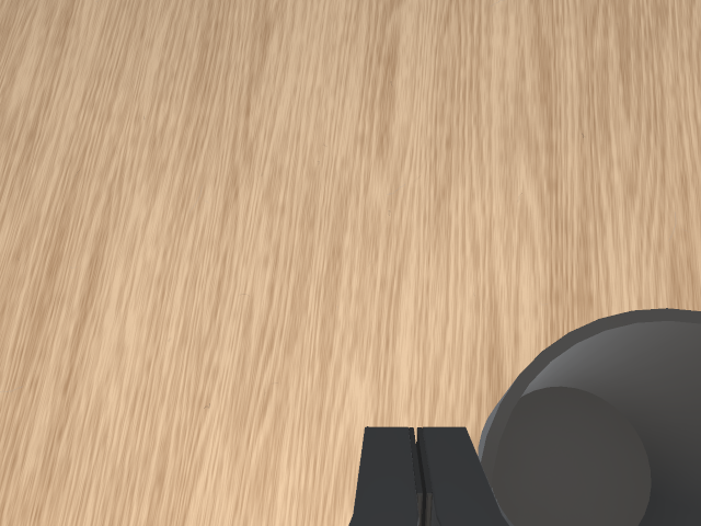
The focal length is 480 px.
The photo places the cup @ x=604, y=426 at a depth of 18.0 centimeters.
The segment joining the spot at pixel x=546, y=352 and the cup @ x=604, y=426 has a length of 9.2 centimeters.
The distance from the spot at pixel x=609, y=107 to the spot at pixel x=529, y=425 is 14.5 centimeters.
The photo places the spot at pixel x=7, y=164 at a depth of 23.9 centimeters.
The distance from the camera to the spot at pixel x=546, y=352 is 11.3 centimeters.
